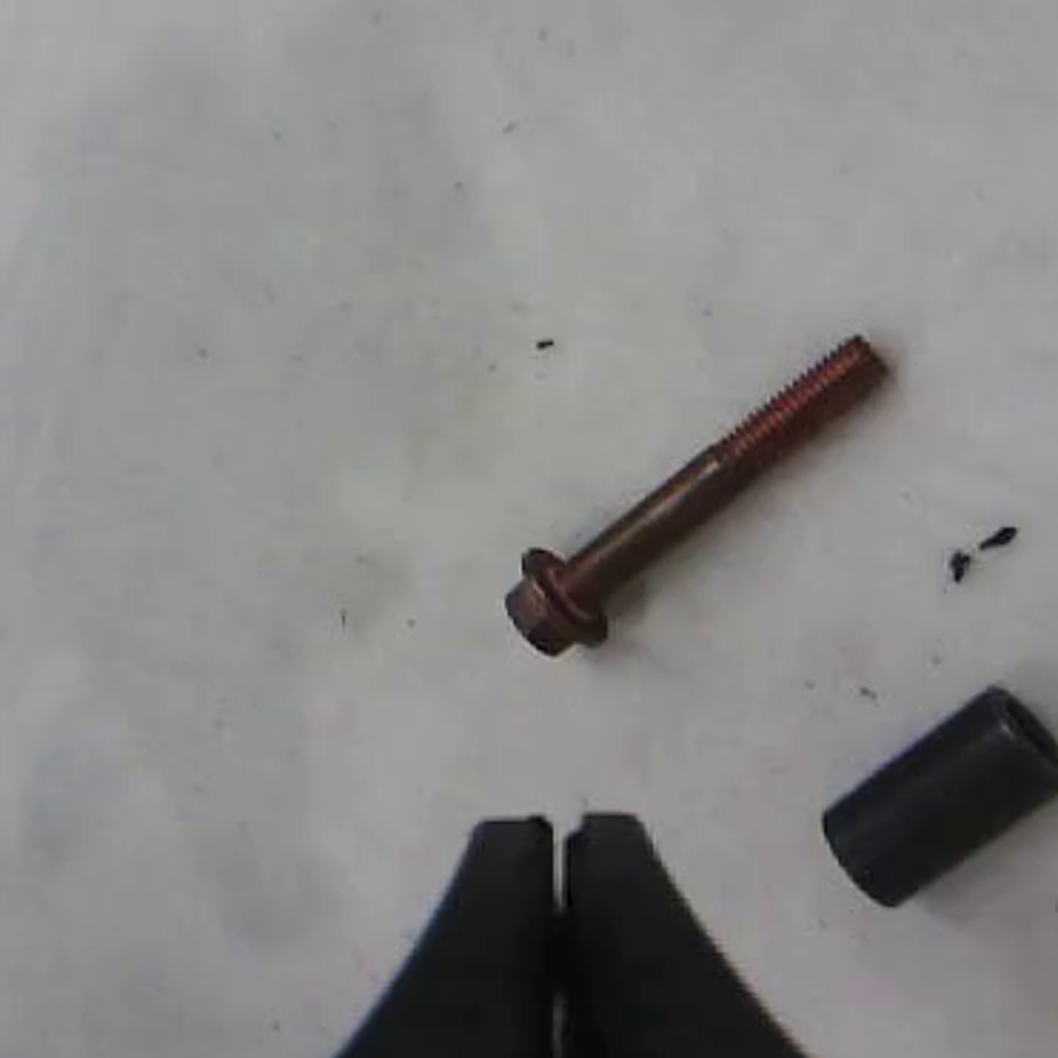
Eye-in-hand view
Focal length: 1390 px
Operator: What's the camera depth reading for the sleeve near <951, 797> (millimetres)?
Robot: Around 197 millimeters.
Operator: Does a 30 millimeters opening suffice to grasp the sleeve near <951, 797> across its width? (Y/N)
Robot: Y.
Operator: How long is the sleeve near <951, 797>, measured along its longest visible side (millimetres)?
Robot: Around 35 millimeters.
